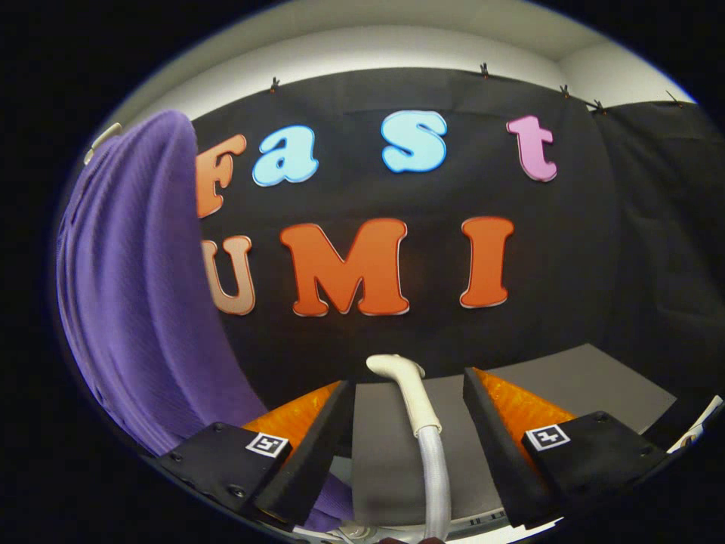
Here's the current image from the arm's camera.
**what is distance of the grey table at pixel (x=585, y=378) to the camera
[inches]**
around 11.0 in

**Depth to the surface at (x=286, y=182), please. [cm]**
around 68.9 cm

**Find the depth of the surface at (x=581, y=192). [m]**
around 0.549 m

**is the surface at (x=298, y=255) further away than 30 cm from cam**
yes

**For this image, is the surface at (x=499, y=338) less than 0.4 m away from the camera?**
no

